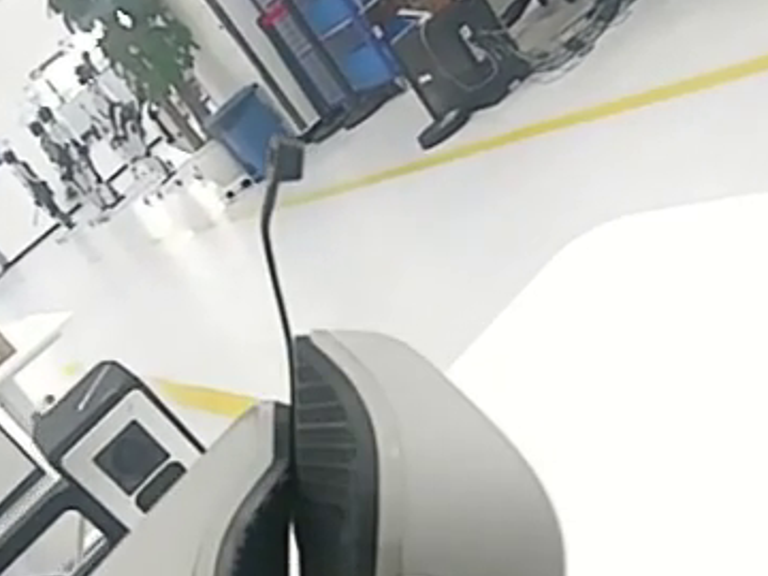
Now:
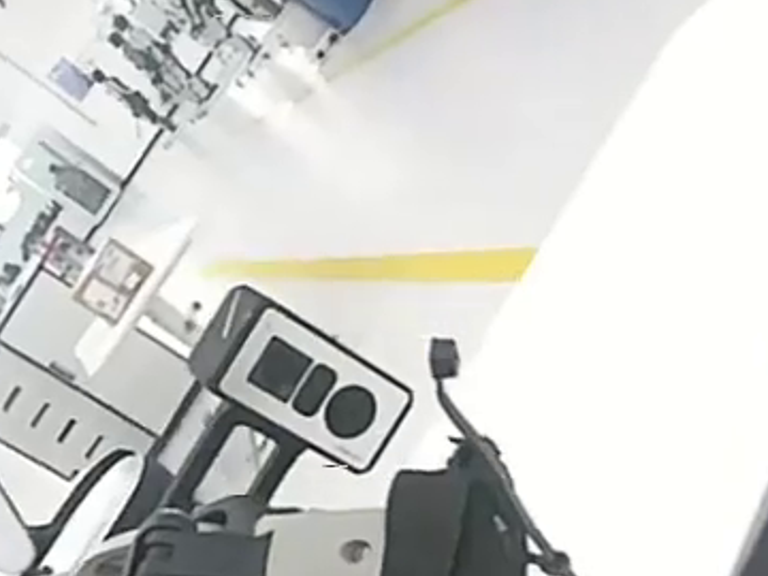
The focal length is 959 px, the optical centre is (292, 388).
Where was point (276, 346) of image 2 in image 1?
[133, 432]
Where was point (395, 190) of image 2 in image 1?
[272, 337]
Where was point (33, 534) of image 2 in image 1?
out of view
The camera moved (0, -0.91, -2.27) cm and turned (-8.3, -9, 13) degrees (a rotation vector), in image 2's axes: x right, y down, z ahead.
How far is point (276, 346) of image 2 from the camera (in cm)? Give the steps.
Same point in image 1: (133, 432)
Lens distortion: small
Corrected for the turn = (133, 432) rotated by (8.3, 9, -13) degrees = (282, 311)
Parallax in y = 311 − 346 = -35 px
Pixels from centre = 311 − 388 = -77 px
Depth = (focal length × move down − pixels from centre × move ahead) / parallax = (959 × (-0.91) − (-77) × (-2.27)) / (-35) = (-872.69 − 174.79) / (-35) = -1047.48 / (-35) = 29.9 cm
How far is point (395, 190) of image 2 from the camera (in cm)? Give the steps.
Same point in image 1: (272, 337)
Lens distortion: small
Corrected for the turn = (272, 337) rotated by (8.3, 9, -13) degrees = (396, 184)
Parallax in y = 184 − 190 = -6 px, too small to triangulate
Estimated depth ≈ 333.2 cm
